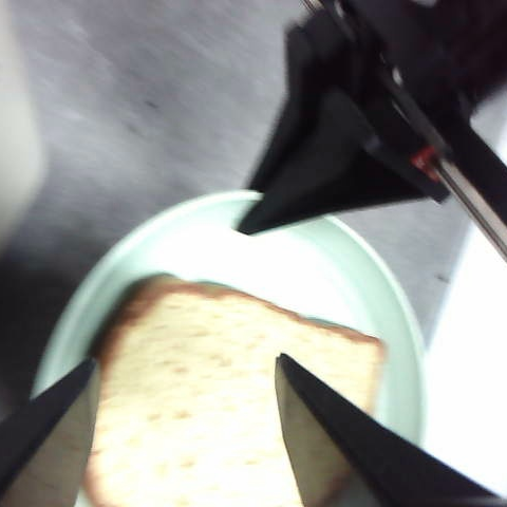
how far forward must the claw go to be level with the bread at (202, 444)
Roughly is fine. 4cm
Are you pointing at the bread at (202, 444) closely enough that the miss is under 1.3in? no
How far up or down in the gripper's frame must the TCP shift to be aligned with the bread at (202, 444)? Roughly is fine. 6cm down
